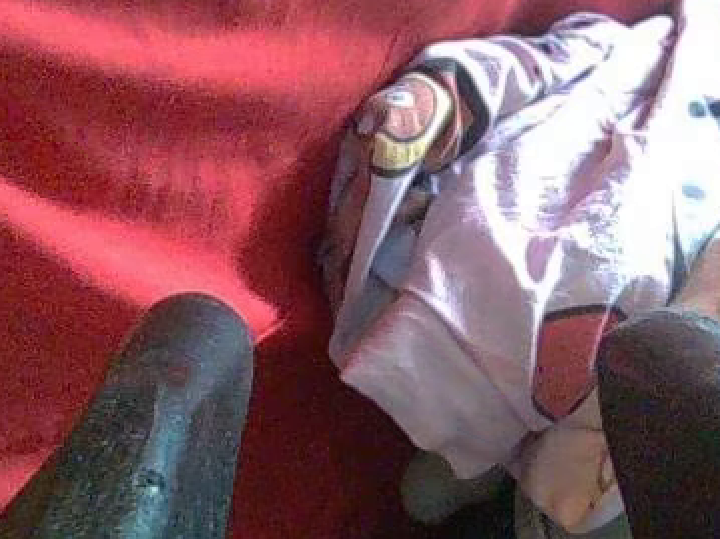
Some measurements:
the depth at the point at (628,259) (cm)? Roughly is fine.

Roughly 39 centimeters.

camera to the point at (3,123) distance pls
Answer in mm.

Roughly 195 millimeters.

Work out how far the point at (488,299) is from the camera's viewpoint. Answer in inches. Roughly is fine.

Roughly 15 inches.

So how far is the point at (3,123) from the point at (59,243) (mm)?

Roughly 44 millimeters.

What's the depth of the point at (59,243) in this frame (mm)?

Roughly 229 millimeters.

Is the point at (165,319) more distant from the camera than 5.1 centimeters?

Yes.

